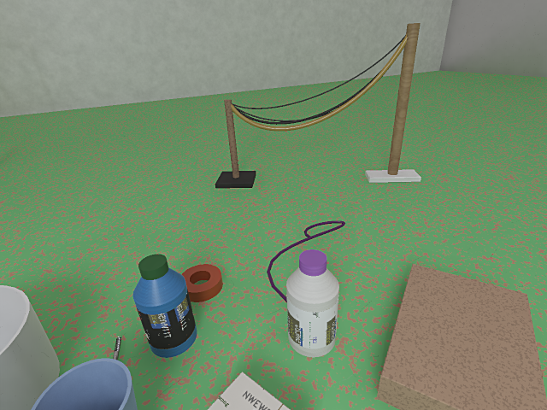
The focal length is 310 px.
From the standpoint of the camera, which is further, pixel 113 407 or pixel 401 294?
pixel 401 294

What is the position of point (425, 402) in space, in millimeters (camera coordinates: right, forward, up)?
(141, 289, -184)

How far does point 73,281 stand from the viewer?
20.03 inches

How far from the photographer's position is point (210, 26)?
2190 mm

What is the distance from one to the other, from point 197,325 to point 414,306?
0.281 meters

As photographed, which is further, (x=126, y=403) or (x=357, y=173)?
(x=357, y=173)

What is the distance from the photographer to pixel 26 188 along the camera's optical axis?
876 mm

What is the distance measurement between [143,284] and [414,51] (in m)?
0.693

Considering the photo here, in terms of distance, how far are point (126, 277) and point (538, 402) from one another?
1.757 feet

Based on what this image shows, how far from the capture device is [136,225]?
66.0 cm

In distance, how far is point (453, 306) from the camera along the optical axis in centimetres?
37.5

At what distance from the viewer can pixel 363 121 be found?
138.8 centimetres

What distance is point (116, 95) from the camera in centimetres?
213.0

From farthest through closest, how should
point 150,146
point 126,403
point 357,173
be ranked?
point 150,146 > point 357,173 > point 126,403

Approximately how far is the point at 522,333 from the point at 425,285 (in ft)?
0.348

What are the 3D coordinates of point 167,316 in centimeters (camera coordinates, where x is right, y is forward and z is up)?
(-11.9, 34.7, -12.5)

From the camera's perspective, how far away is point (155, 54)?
212.5cm

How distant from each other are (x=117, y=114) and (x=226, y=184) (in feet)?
4.589

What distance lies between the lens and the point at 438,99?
1.775 m

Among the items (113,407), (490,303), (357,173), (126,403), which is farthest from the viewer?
(357,173)

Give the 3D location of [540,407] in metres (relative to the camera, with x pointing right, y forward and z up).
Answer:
(0.233, 0.270, -0.177)

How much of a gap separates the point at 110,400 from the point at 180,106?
6.312ft
